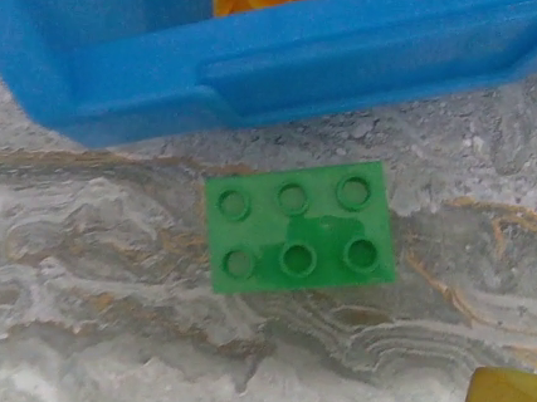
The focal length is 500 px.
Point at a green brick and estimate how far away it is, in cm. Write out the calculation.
Pixel: (301, 229)
Edges: (208, 237), (388, 221)
Apparent size = sqrt((388 - 208)**2 + (237 - 221)**2) = 181 px
Physical size ~ 4.7 cm
Distance from the camera = focal length * physical size / apparent size = 500 * 4.7 / 181 = 13.0 cm
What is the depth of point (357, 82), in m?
0.115
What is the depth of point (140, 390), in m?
0.155
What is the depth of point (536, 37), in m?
0.100
